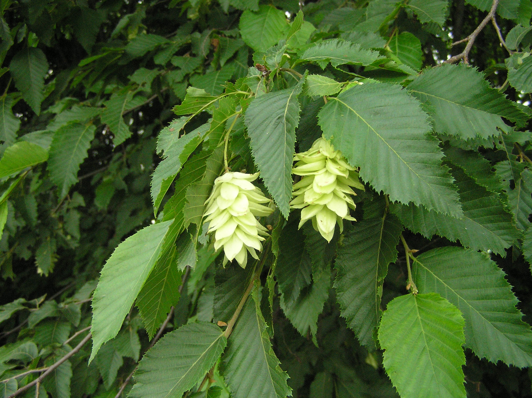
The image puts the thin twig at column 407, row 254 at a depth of 256 millimetres.
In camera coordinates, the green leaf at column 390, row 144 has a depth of 209 millimetres.
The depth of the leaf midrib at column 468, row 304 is 231 millimetres.
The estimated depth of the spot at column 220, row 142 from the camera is 234 millimetres.
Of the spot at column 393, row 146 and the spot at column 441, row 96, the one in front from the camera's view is the spot at column 393, row 146.
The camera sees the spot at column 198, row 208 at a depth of 222 millimetres.
